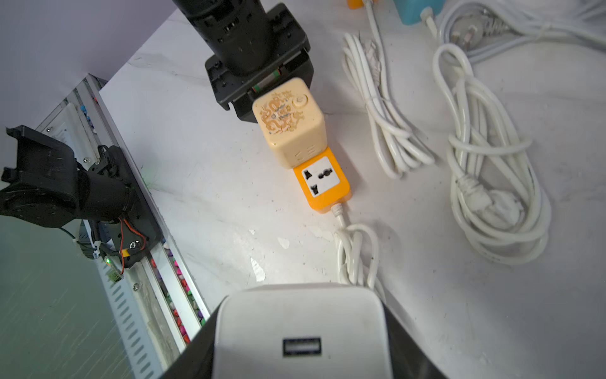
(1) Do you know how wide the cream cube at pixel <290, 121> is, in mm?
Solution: approx. 58 mm
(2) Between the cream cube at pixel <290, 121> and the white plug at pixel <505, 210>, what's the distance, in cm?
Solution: approx. 20.3 cm
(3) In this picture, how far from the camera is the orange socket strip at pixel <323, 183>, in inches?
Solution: approx. 9.0 in
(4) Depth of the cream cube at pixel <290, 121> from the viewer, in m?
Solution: approx. 0.202 m
